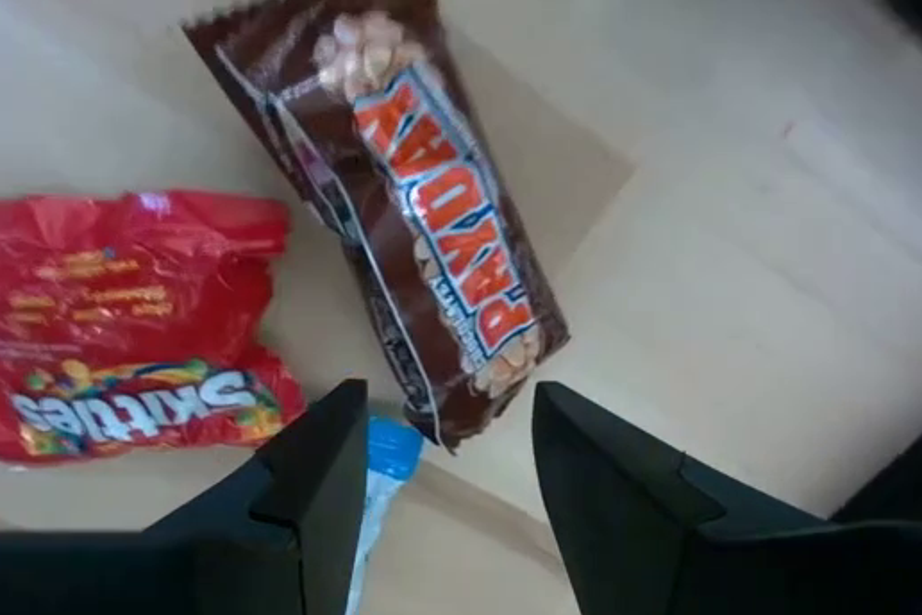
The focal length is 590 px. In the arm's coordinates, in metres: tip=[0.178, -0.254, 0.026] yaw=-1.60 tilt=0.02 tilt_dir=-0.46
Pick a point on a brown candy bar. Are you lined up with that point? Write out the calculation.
Brown candy bar: pixel (331, 65)
Where the gripper would land: (461, 386)
Gap right in the picture ≈ -0.025 m
Gap up in the picture ≈ 0.061 m
Picture right, in the arm's axes = (cos(yaw), sin(yaw)) = (cos(-1.60), sin(-1.60)) = (-0.029, -1.000)
Picture up, in the arm's axes = (-sin(yaw), cos(yaw)) = (1.000, -0.029)
Move = gap right · picture right + gap up · picture up = -0.025 · (-0.029, -1.000) + 0.061 · (1.000, -0.029) = (0.062, 0.023) m
New position = tip + move = (0.178, -0.254) + (0.062, 0.023) = (0.240, -0.231) m
Length of the move = √(0.062² + 0.023²) = 0.066 m
Lined up (within 0.02 m)? 0.066 ≥ 0.02, so no
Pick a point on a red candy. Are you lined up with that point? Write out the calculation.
Red candy: pixel (97, 297)
Where the gripper would land: (461, 386)
Gap right in the picture ≈ -0.075 m
Gap up in the picture ≈ 0.018 m
Picture right, in the arm's axes = (cos(yaw), sin(yaw)) = (cos(-1.60), sin(-1.60)) = (-0.029, -1.000)
Picture up, in the arm's axes = (-sin(yaw), cos(yaw)) = (1.000, -0.029)
Move = gap right · picture right + gap up · picture up = -0.075 · (-0.029, -1.000) + 0.018 · (1.000, -0.029) = (0.020, 0.074) m
New position = tip + move = (0.178, -0.254) + (0.020, 0.074) = (0.198, -0.180) m
Length of the move = √(0.020² + 0.074²) = 0.077 m
Lined up (within 0.02 m)? 0.077 ≥ 0.02, so no
